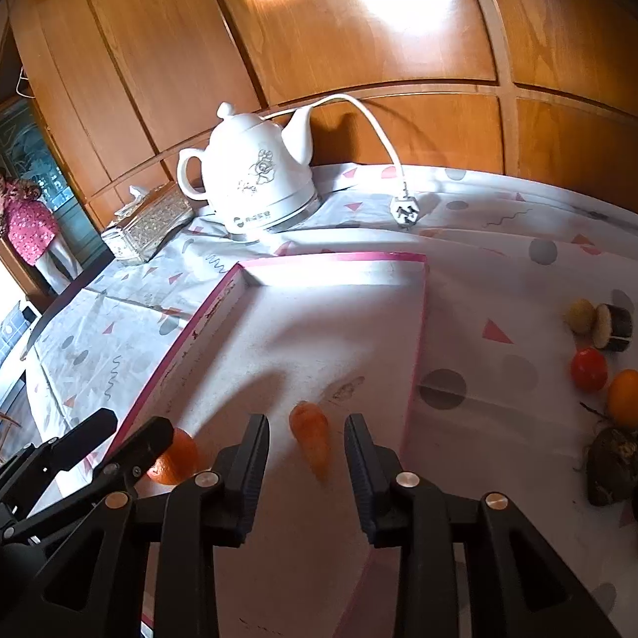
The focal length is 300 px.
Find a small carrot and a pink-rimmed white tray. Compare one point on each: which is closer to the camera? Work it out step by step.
Small carrot: pixel (313, 438), depth: about 16.4 cm
Pink-rimmed white tray: pixel (333, 258), depth: about 25.8 cm
Comparison: 16.4 < 25.8
Answer: small carrot
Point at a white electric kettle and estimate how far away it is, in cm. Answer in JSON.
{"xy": [259, 179], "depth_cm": 33.8}
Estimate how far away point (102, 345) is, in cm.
35.3
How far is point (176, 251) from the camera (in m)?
0.479
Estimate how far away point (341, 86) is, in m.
0.324
